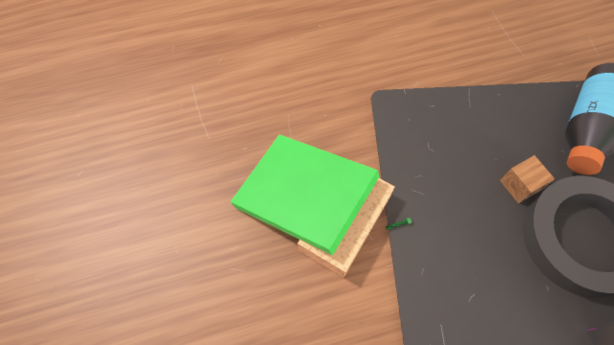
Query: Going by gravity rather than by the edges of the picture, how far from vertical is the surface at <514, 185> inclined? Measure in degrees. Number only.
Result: 0
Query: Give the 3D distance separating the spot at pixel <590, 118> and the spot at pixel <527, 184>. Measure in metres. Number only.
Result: 0.094
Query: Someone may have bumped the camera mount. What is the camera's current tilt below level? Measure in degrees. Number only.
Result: 65
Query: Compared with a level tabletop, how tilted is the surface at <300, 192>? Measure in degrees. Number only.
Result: 18
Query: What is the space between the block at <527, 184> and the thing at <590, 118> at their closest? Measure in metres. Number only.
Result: 0.029
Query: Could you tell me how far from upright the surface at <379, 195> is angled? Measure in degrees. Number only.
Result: 90
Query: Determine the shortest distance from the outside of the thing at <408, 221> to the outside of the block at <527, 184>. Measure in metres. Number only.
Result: 0.106
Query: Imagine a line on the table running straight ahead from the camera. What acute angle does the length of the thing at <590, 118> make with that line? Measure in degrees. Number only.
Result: 29
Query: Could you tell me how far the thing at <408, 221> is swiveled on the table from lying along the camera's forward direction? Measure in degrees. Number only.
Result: 72
